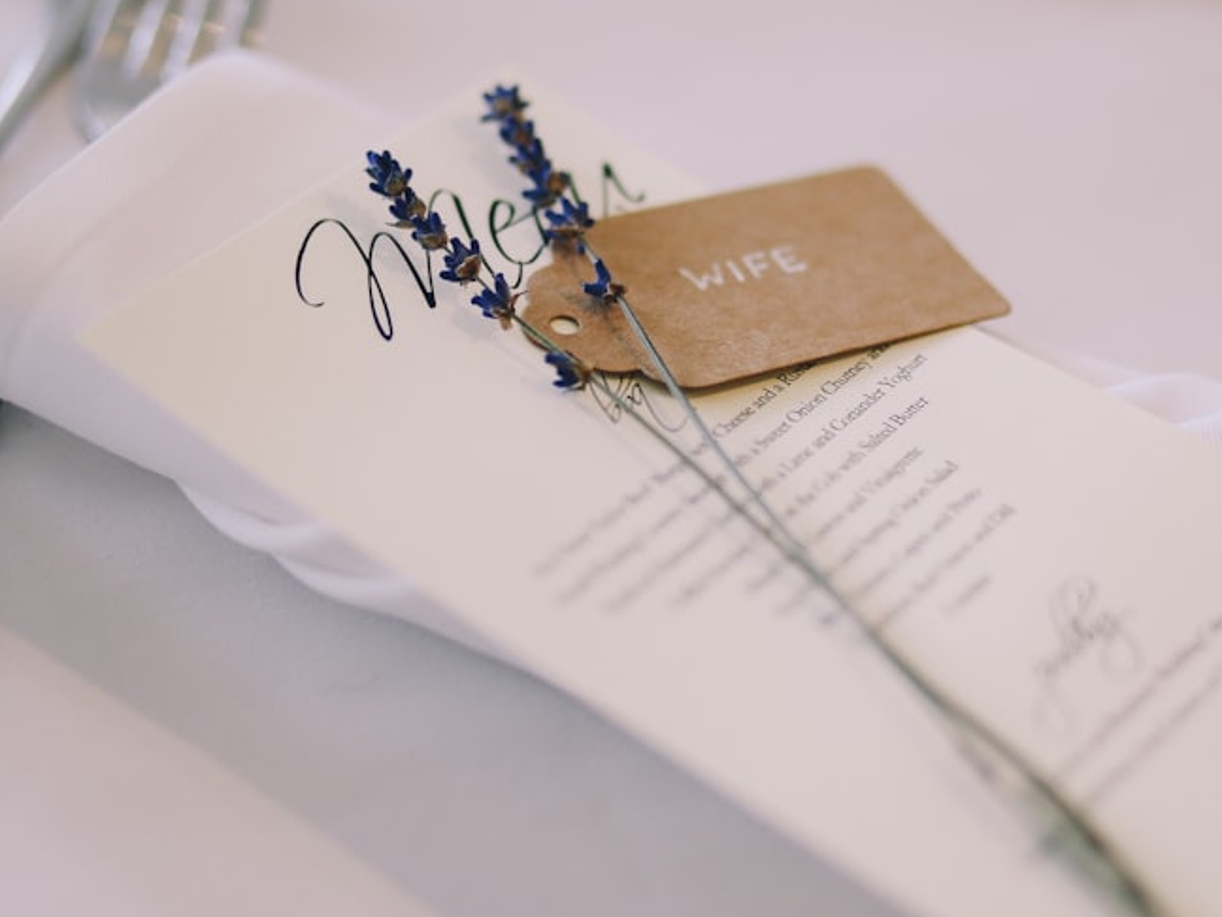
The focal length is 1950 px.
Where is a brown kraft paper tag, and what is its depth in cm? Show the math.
Pixel: (764, 282)
Opposite edges: (523, 306), (983, 278)
Span in pixels = sqrt((983 - 523)**2 + (306 - 278)**2) = 461 px
True span ~ 7.1 cm
Distance = focal length * true span / span in pixels = 1950 * 7.1 / 461 = 30.0 cm
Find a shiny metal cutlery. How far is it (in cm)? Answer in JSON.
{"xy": [121, 61], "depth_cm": 37.0}
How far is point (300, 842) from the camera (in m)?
0.27
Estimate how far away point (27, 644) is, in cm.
28.4
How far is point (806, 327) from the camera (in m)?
0.29
